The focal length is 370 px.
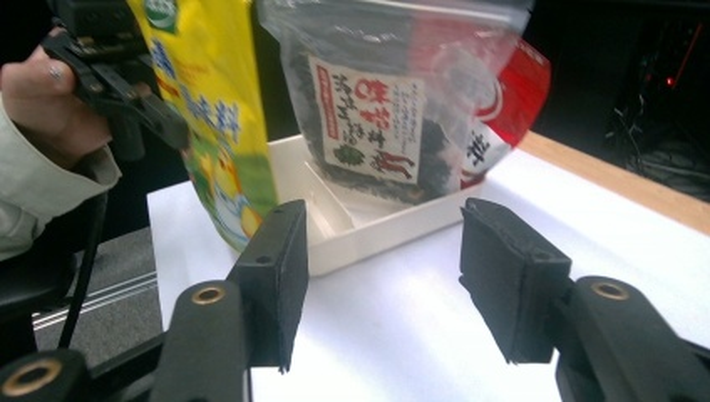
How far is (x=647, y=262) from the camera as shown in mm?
342

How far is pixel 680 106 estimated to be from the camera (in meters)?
1.608

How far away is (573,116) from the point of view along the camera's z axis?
151.4 cm

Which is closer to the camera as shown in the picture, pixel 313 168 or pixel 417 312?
pixel 417 312

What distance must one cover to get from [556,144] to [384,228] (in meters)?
0.389

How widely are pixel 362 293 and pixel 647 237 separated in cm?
29.8

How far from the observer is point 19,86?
0.259 metres

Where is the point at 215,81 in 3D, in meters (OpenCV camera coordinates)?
(-0.068, -0.058, 0.177)

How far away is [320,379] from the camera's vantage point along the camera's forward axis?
0.906 ft

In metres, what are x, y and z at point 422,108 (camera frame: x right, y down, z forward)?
(0.054, -0.074, 0.290)

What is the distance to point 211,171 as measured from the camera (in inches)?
9.27

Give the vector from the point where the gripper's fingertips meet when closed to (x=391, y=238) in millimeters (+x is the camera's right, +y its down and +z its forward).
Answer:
(28, 31, 253)

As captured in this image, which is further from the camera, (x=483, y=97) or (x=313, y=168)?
(x=313, y=168)

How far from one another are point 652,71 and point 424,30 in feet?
6.045

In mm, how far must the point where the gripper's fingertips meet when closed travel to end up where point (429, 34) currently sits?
178

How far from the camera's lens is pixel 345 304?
332 mm

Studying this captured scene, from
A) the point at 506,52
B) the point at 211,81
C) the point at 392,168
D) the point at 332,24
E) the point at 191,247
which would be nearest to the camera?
the point at 211,81

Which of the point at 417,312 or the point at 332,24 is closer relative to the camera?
the point at 332,24

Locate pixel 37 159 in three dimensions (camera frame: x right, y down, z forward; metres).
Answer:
(-0.264, -0.034, 0.301)

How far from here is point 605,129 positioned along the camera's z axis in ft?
4.945

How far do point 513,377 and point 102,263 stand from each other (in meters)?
1.633

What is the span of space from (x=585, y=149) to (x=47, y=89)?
1.792 m

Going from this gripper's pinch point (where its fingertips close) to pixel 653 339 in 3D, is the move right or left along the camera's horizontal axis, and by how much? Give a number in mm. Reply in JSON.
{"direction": "right", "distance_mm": 35}

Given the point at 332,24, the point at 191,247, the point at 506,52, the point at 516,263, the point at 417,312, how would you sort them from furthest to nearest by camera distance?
the point at 191,247 → the point at 417,312 → the point at 332,24 → the point at 506,52 → the point at 516,263

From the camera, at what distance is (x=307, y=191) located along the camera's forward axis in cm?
44.8

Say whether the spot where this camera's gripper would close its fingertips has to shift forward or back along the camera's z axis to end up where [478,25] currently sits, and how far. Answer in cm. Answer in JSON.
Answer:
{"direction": "forward", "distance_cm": 11.3}

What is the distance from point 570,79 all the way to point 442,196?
1.423 meters
